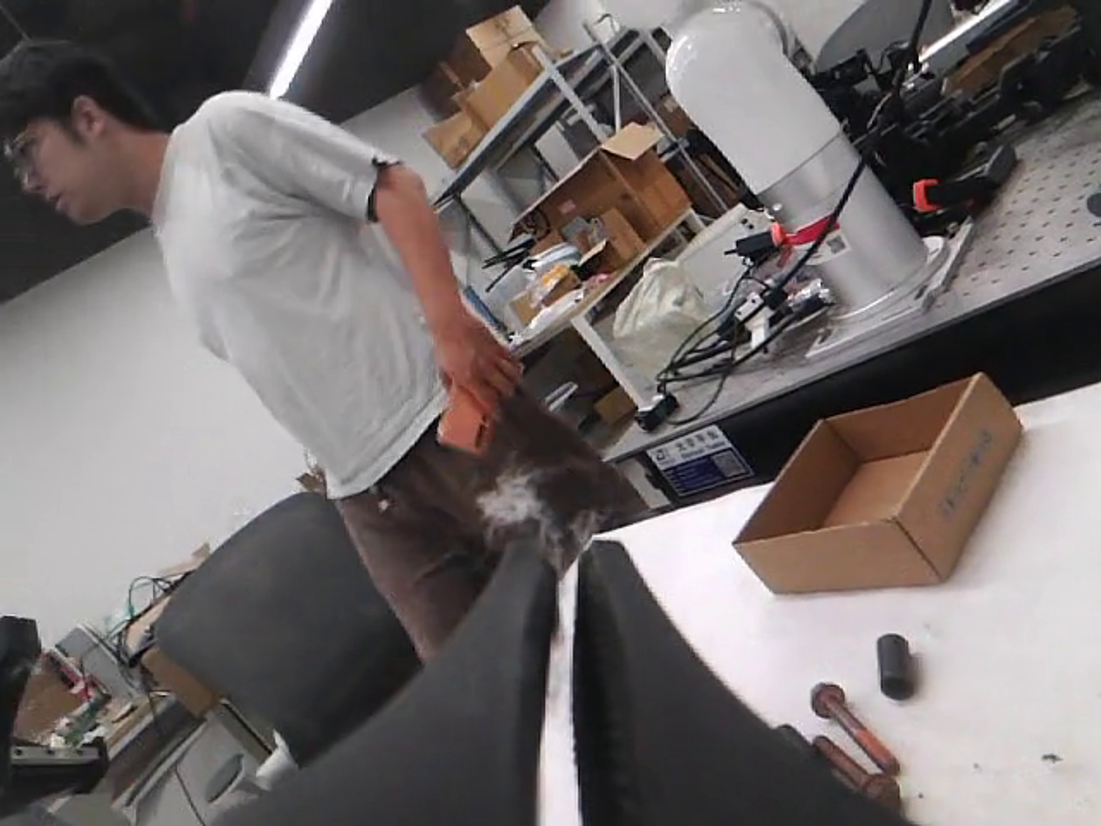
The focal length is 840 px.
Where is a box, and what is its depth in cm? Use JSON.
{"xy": [886, 489], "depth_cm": 63.8}
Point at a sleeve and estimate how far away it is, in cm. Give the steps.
Position in the image: (893, 666)
Endpoints: (892, 633), (900, 701)
Size in the image = sqrt((900 - 892)**2 + (701 - 633)**2) = 68 px
True size ~ 3.8 cm
Depth = focal length * true size / size in the image = 840 * 3.8 / 68 = 46.9 cm
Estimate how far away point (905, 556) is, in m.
0.51
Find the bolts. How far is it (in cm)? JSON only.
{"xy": [852, 725], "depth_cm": 45.5}
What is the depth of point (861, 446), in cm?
70.1
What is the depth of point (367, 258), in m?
1.27
